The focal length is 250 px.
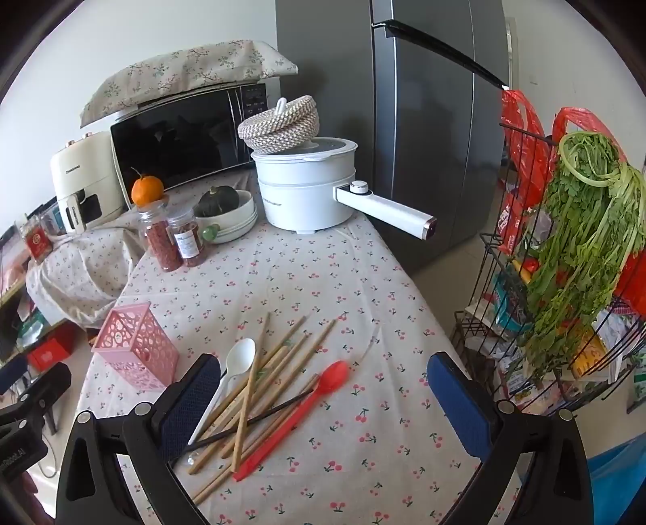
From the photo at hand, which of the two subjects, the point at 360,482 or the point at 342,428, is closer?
the point at 360,482

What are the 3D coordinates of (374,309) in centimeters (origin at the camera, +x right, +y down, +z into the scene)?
(7.4, 3.7, 36.4)

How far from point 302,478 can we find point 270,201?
485mm

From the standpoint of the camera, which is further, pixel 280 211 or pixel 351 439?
pixel 280 211

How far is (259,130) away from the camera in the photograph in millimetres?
379

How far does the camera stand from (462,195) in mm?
785

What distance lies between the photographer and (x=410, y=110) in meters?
0.461

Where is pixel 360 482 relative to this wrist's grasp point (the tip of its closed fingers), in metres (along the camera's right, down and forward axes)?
(0.033, 0.152, 0.051)

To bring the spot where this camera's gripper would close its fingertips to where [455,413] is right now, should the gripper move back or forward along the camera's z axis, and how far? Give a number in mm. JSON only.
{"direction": "back", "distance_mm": 55}

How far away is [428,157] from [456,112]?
204 millimetres

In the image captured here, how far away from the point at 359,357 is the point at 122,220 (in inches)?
28.09

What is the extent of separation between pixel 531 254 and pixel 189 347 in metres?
0.479

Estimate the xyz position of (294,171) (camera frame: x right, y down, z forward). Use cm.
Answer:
(-5.7, -21.0, 42.8)

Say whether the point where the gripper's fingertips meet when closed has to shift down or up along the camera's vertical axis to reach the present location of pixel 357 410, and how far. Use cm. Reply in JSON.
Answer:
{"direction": "down", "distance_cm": 10.1}

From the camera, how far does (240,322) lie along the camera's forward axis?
0.357 m

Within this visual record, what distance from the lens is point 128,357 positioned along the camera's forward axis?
203 mm

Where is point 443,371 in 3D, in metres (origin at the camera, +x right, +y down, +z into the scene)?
(0.048, 0.035, 0.089)

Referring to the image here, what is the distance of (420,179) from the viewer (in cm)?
60.6

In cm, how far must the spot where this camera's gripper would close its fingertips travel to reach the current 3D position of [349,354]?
18.7

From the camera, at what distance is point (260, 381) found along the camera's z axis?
277 mm

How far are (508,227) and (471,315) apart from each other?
18.5 centimetres

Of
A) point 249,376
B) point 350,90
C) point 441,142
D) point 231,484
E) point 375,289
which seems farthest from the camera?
point 441,142

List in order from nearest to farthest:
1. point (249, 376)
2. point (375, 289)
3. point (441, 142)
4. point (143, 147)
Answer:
point (249, 376)
point (375, 289)
point (143, 147)
point (441, 142)

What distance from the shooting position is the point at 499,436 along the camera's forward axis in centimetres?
4.9

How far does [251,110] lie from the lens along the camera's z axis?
54.0 cm

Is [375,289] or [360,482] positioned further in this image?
[375,289]

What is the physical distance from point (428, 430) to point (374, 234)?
402 mm
